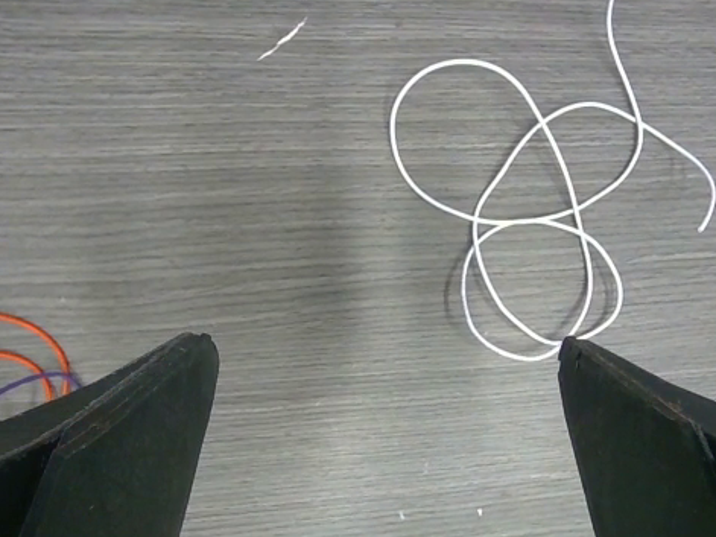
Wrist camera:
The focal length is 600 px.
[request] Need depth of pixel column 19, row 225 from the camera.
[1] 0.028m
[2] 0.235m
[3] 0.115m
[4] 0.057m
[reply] [2]
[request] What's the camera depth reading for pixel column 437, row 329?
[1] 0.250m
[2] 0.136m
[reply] [1]
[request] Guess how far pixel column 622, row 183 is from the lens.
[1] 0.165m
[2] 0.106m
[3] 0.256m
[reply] [3]
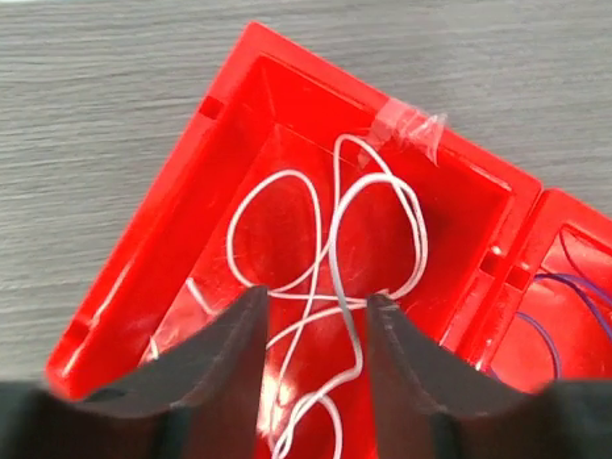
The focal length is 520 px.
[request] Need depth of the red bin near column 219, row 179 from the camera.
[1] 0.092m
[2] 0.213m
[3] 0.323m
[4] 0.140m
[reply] [2]
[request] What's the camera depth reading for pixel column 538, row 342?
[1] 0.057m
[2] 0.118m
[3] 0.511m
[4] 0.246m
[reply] [4]
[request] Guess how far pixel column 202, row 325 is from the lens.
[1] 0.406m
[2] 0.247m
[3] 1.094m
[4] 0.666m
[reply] [2]
